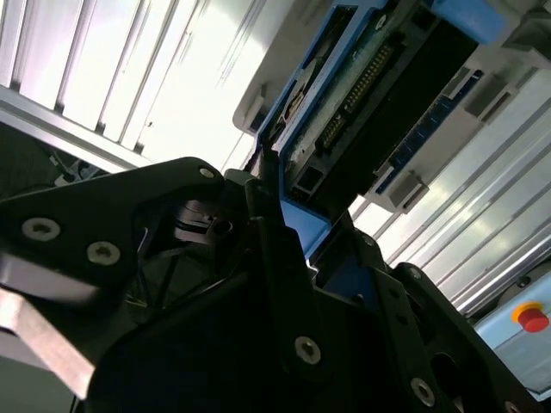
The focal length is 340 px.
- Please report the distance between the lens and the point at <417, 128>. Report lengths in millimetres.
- 322 millimetres from the camera.
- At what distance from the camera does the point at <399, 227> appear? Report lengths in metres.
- It's 0.399 metres away.
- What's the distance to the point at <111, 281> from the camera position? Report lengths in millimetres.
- I'd estimate 62 millimetres.
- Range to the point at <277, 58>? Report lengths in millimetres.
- I'd say 298 millimetres.
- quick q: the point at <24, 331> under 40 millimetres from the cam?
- no
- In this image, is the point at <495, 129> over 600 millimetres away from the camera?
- no
